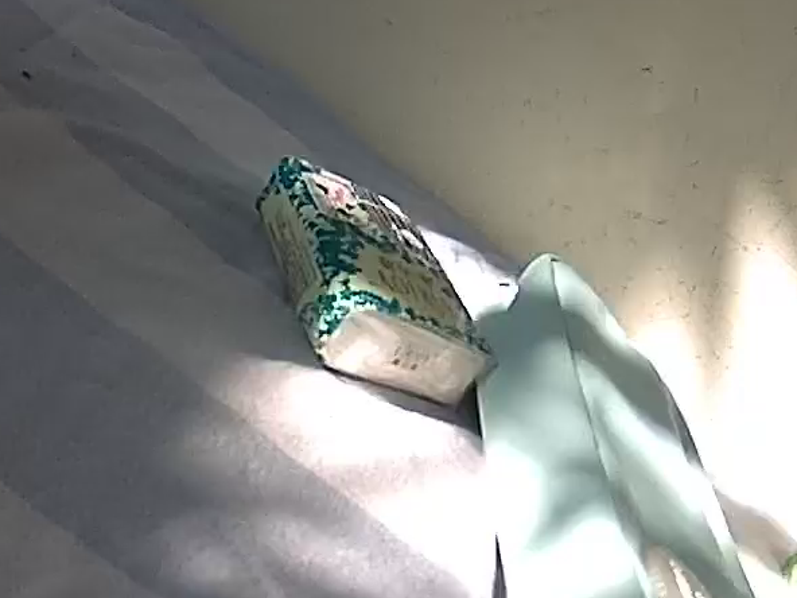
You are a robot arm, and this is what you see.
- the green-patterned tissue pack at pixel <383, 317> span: 8.7 centimetres
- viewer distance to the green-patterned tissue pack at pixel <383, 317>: 27.8 centimetres
